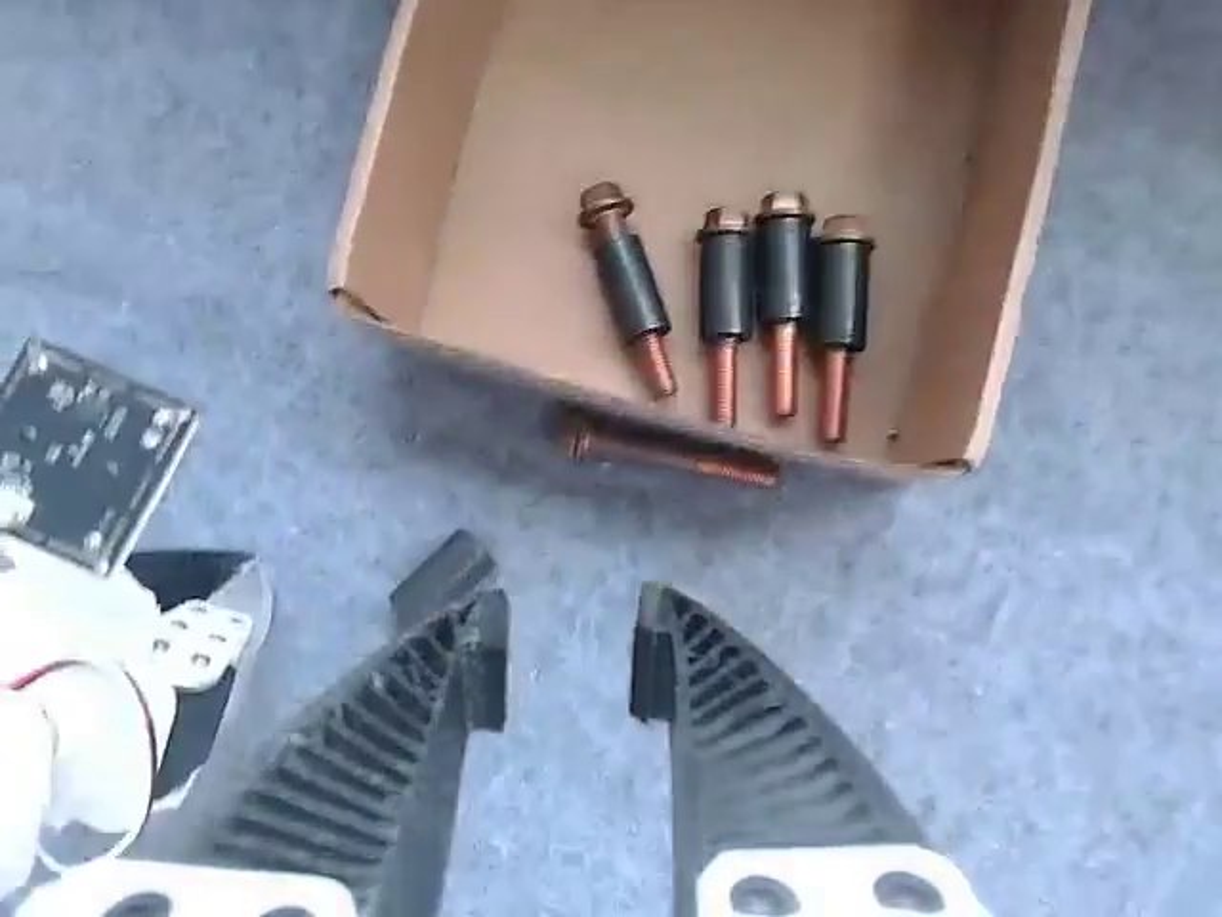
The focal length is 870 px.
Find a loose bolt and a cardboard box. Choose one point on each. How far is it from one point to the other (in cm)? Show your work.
Loose bolt: pixel (671, 453), depth ≈ 29.5 cm
Cardboard box: pixel (554, 98), depth ≈ 31.3 cm
Offset across the image ≈ 13.4 cm
Depth offset = 31.3 - 29.5 = 1.8 cm
Straight-line distance = sqrt(offset across the image^2 + depth offset^2) = sqrt(13.4^2 + 1.8^2) = 13.5 cm
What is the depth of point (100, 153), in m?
0.34
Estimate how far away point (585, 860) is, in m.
0.28
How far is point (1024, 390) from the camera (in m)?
0.29
